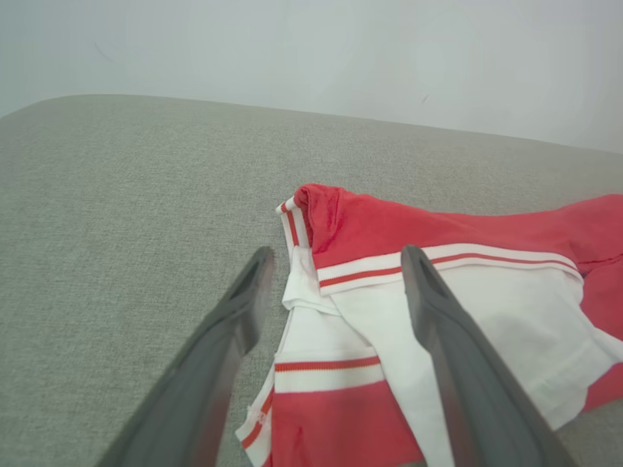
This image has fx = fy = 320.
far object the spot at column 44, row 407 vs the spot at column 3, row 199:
The spot at column 3, row 199
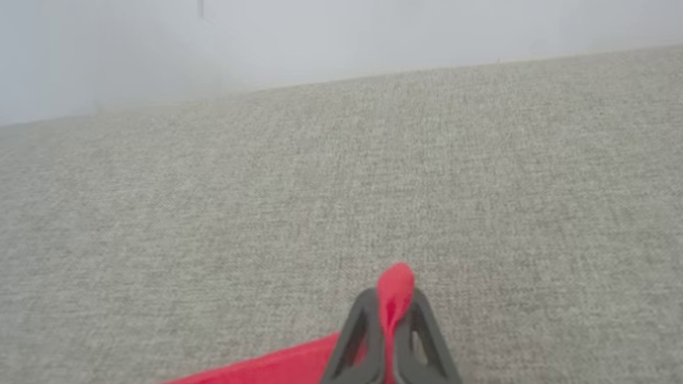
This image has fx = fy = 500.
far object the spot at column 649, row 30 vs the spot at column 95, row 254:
The spot at column 649, row 30
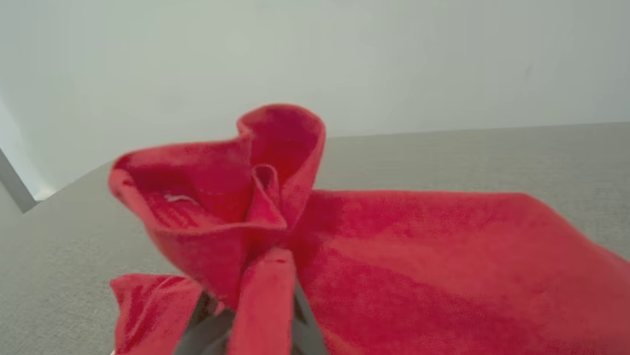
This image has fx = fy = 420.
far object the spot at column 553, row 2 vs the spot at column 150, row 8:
The spot at column 150, row 8
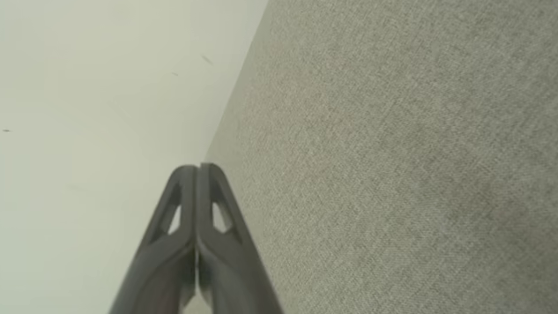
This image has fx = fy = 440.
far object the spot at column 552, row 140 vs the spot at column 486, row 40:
The spot at column 486, row 40
